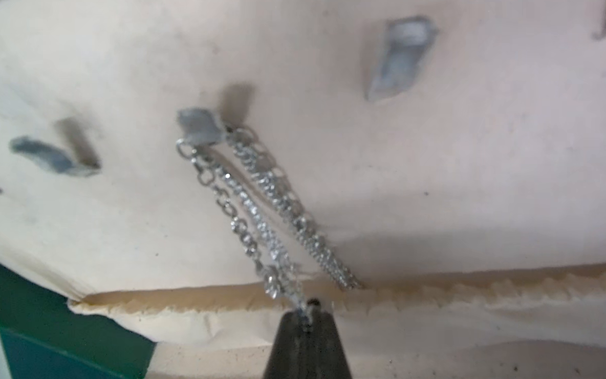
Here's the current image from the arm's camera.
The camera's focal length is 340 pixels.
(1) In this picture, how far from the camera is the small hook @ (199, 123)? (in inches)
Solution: 2.7 inches
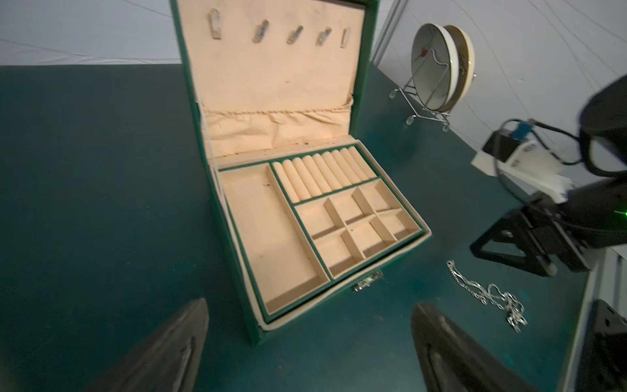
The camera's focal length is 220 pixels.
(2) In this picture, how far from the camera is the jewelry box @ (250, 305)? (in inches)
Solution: 7.0 inches
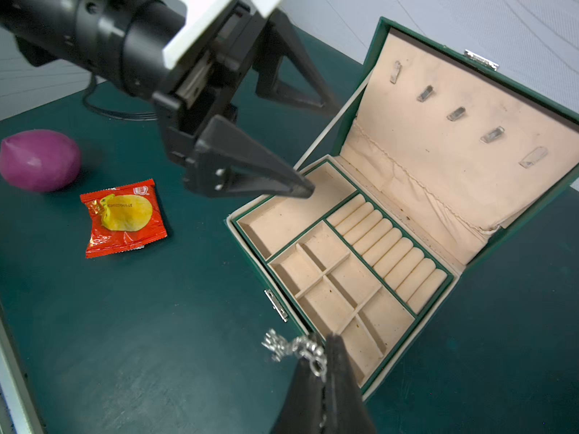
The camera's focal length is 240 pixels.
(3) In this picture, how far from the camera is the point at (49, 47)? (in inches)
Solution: 6.1 inches
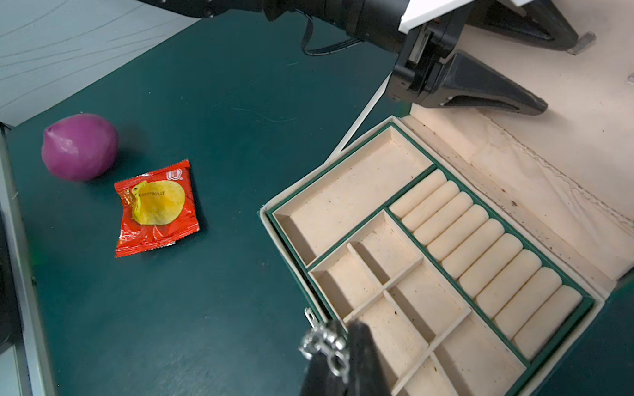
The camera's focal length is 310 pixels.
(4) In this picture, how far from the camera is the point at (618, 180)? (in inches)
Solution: 8.2 inches
